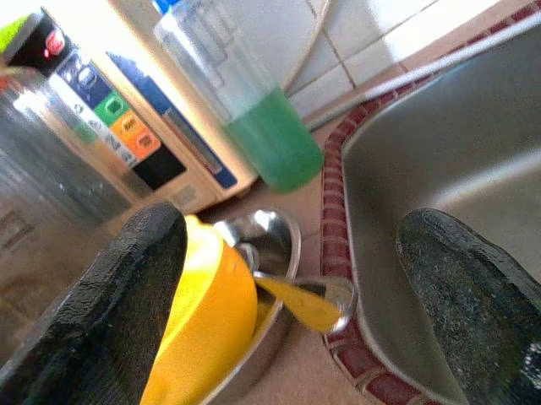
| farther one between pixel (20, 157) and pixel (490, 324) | pixel (20, 157) |
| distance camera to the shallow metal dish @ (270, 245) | 22.8 cm |
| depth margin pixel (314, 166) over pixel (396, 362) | 15.2 cm |
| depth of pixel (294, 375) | 15.2 cm |
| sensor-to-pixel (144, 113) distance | 29.7 cm |
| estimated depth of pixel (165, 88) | 28.3 cm |
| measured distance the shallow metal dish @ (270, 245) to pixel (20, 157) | 22.0 cm |
